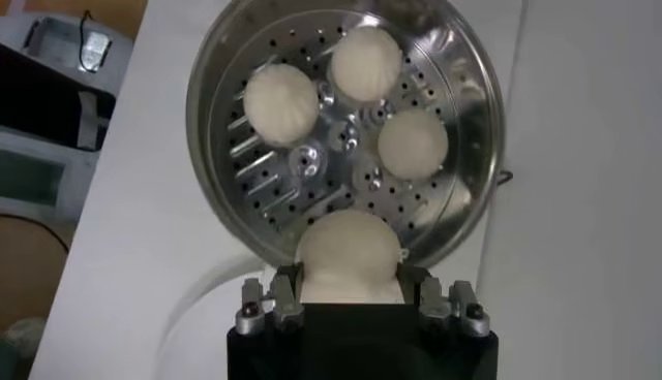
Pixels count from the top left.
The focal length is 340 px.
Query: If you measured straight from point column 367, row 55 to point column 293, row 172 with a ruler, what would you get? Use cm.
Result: 14.1 centimeters
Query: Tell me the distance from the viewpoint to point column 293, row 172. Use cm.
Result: 36.1 centimeters
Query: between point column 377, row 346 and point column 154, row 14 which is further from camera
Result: Point column 154, row 14
